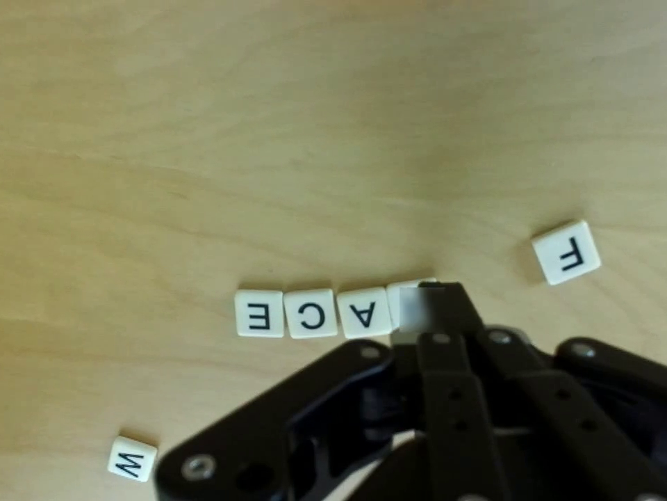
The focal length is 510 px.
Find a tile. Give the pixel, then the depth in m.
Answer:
(363,312), 0.193 m

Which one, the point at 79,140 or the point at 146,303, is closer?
the point at 79,140

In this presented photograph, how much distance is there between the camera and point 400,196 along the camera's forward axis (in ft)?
0.587

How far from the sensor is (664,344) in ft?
0.626

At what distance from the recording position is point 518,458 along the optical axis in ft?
0.288

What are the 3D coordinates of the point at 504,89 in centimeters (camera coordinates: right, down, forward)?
(5.5, -5.2, 16.2)

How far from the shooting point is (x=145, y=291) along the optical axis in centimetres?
20.3

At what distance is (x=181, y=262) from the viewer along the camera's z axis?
7.77 inches

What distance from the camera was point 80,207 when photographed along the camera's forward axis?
0.192 meters

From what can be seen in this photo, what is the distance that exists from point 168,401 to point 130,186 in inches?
3.74

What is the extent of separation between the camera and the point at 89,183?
0.188m

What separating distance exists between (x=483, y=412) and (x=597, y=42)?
0.124 m

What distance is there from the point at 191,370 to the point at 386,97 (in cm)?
13.6

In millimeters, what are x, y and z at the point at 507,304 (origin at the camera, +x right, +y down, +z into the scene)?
(66, 20, 191)

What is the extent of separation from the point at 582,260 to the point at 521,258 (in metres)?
0.020

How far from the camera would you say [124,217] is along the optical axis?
192 mm

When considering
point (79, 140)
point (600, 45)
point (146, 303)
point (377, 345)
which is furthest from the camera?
point (146, 303)

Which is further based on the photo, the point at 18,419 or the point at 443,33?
the point at 18,419
